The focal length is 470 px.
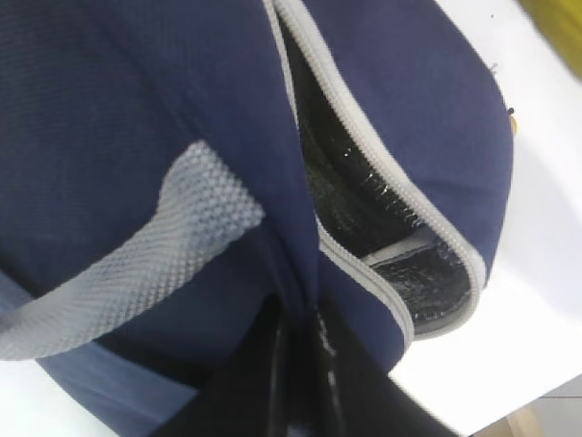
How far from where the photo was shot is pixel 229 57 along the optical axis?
0.092 metres

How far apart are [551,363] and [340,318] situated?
0.305m

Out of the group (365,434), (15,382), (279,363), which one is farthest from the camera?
(15,382)

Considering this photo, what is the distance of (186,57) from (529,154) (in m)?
0.375

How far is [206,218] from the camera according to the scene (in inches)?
3.89

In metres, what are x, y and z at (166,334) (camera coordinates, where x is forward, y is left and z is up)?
(0.125, 0.033, -0.030)

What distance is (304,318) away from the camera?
10.3 cm

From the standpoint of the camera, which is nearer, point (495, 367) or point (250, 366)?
point (250, 366)

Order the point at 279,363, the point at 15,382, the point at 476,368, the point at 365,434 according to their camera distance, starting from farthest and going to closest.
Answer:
the point at 476,368
the point at 15,382
the point at 279,363
the point at 365,434

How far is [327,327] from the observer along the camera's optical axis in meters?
0.097

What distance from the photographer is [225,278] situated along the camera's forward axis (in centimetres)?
11.0

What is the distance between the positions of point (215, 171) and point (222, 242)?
1.5 cm

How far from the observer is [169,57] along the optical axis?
0.091m

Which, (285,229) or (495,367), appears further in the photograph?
(495,367)

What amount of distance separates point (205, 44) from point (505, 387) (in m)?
0.310

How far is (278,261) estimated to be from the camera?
0.103 m

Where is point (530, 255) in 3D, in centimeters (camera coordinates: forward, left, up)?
(36.3, -18.3, -2.8)

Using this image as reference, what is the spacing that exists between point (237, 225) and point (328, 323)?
0.091 feet

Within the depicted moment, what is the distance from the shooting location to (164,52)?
91 millimetres

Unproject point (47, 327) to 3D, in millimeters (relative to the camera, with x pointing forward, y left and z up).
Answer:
(120, 61, -27)

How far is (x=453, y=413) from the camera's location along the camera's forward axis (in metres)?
0.293

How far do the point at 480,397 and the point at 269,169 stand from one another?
0.272 m

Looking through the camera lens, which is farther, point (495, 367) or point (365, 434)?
point (495, 367)
